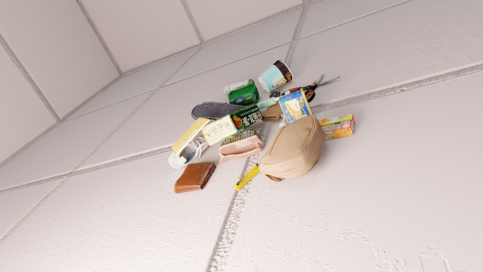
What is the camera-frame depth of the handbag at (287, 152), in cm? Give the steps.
Edge pixels: (314, 116), (275, 181)
True size parallel to the image plane ~ 19.7 cm
Size in pixels = sqrt((314 - 275)**2 + (181 - 116)**2) = 76 px
Focal length ~ 350 px
Depth = focal length * true size / size in pixels = 350 * 19.7 / 76 = 90.7 cm
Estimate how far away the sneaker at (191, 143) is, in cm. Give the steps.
Edge pixels: (210, 120), (168, 163)
True size parallel to the image plane ~ 21.0 cm
Size in pixels = sqrt((210 - 168)**2 + (163 - 120)**2) = 60 px
Depth = focal length * true size / size in pixels = 350 * 21.0 / 60 = 122.5 cm
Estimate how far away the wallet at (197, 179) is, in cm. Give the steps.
Edge pixels: (174, 192), (214, 163)
True size parallel to the image plane ~ 15.1 cm
Size in pixels = sqrt((214 - 174)**2 + (192 - 163)**2) = 49 px
Depth = focal length * true size / size in pixels = 350 * 15.1 / 49 = 107.9 cm
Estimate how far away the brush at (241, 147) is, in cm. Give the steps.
Edge pixels: (218, 154), (261, 139)
True size parallel to the image plane ~ 14.0 cm
Size in pixels = sqrt((261 - 218)**2 + (154 - 139)**2) = 46 px
Depth = focal length * true size / size in pixels = 350 * 14.0 / 46 = 106.5 cm
